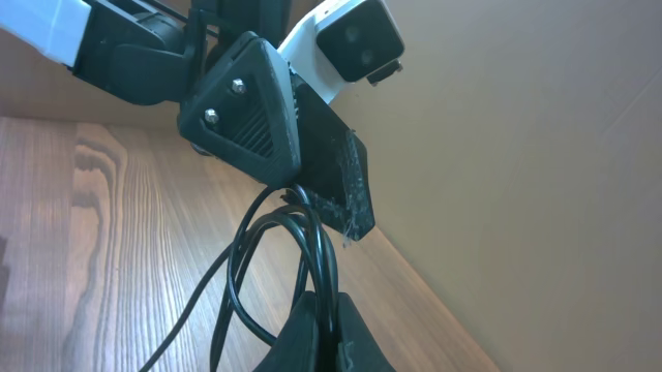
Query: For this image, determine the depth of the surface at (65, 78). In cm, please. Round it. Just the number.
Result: 75
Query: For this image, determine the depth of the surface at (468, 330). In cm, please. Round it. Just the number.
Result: 68
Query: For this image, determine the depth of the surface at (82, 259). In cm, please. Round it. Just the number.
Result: 52
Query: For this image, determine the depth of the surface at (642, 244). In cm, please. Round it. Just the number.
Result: 47
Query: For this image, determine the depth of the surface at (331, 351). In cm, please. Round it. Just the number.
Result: 8
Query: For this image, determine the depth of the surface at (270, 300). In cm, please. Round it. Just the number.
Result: 58
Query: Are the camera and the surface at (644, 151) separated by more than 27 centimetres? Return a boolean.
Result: true
